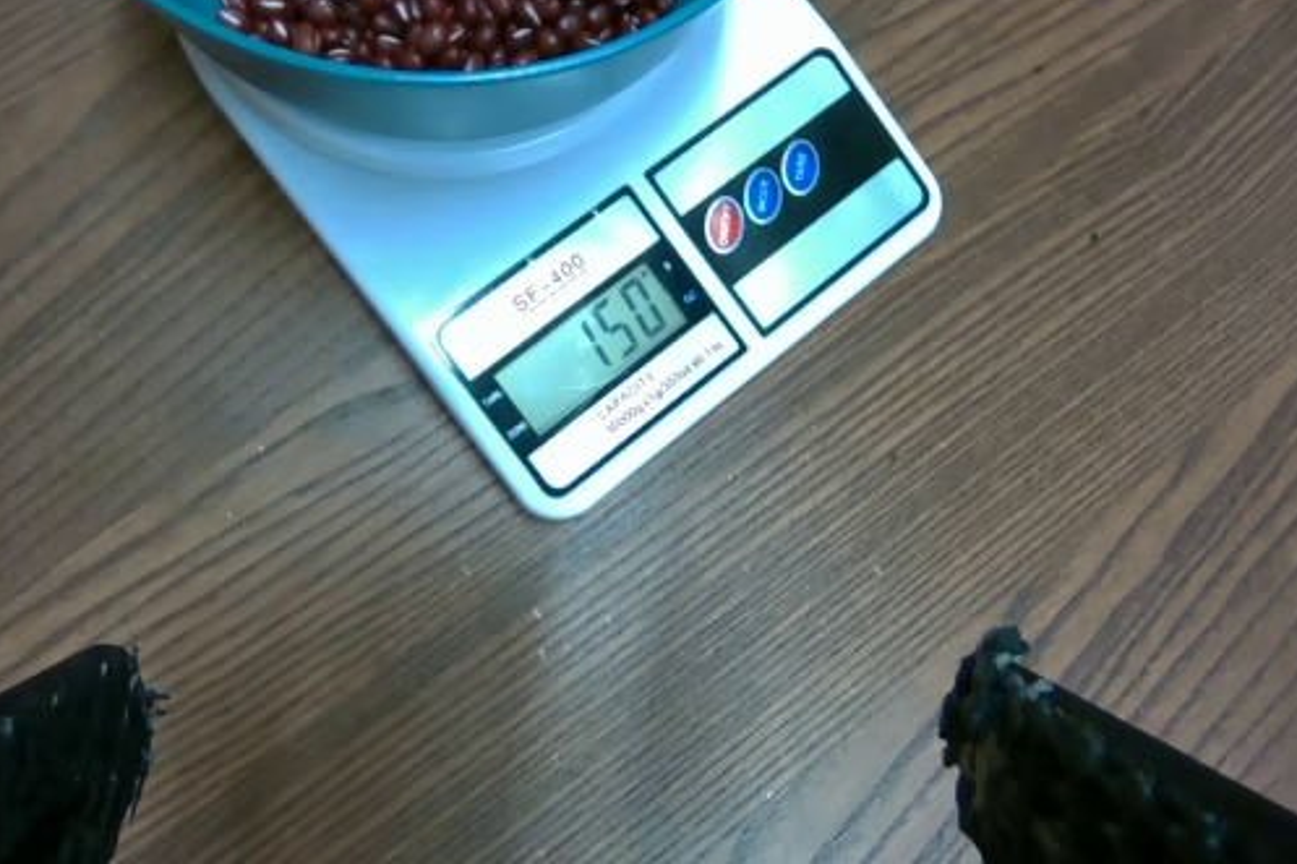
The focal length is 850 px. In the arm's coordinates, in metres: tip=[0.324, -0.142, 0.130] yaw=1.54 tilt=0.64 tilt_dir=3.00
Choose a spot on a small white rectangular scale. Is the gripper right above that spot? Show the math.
Small white rectangular scale: pixel (591, 277)
Where the gripper would land: (515, 608)
Gap right in the image ≈ 0.017 m
Gap up in the image ≈ 0.088 m
Image right, in the arm's axes = (cos(yaw), sin(yaw)) = (cos(1.54), sin(1.54)) = (0.031, 1.000)
Image up, in the arm's axes = (-sin(yaw), cos(yaw)) = (-1.000, 0.031)
Move = gap right × image right + gap up × image up = 0.017 × (0.031, 1.000) + 0.088 × (-1.000, 0.031) = (-0.087, 0.020) m
Target = tip + move = (0.324, -0.142) + (-0.087, 0.020) = (0.237, -0.122) m
Distance to move = √((-0.087)² + 0.020²) = 0.089 m
Lined up (within 0.02 m)? 0.089 ≥ 0.02, so no
